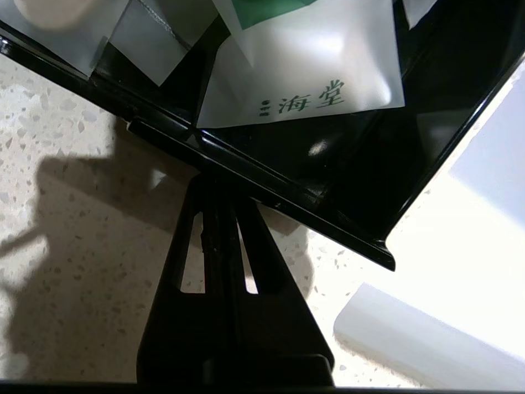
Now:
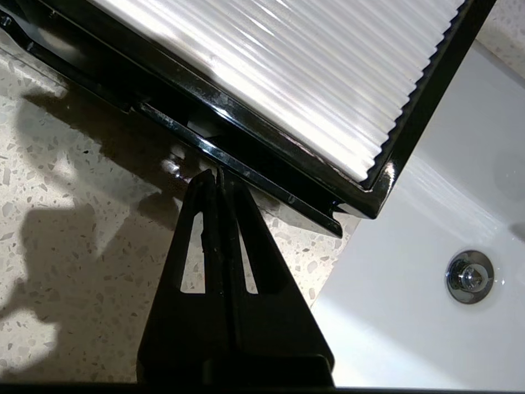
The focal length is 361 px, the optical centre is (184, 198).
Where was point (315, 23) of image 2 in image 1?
out of view
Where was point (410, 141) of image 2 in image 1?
moved
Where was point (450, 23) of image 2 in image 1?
out of view
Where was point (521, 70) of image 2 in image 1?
out of view
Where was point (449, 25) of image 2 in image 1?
out of view
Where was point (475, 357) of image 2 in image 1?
out of view
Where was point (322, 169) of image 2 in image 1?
moved
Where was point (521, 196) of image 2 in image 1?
out of view
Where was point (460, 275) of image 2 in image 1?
out of view
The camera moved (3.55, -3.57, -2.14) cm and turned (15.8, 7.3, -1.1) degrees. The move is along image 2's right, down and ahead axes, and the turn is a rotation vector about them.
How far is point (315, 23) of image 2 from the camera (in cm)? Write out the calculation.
In image 1: out of view, so can't triangulate
Depth ≈ 11.7 cm
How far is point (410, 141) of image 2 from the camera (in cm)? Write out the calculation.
In image 1: it moved, so can't triangulate
Depth ≈ 11.7 cm
